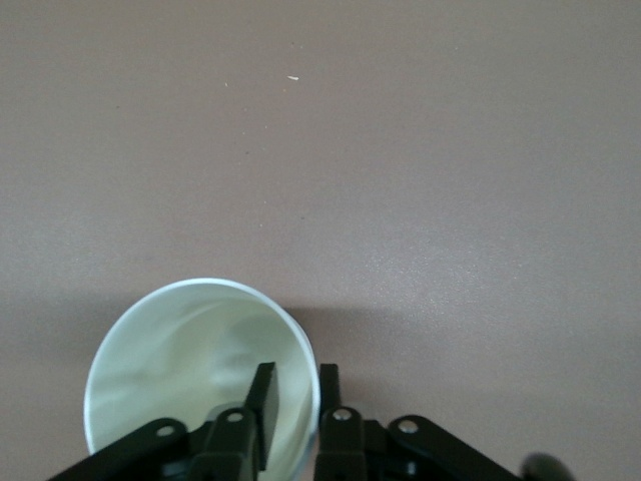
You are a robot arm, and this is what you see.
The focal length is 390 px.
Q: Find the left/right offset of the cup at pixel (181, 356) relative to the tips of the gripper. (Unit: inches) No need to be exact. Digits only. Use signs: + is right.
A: -2
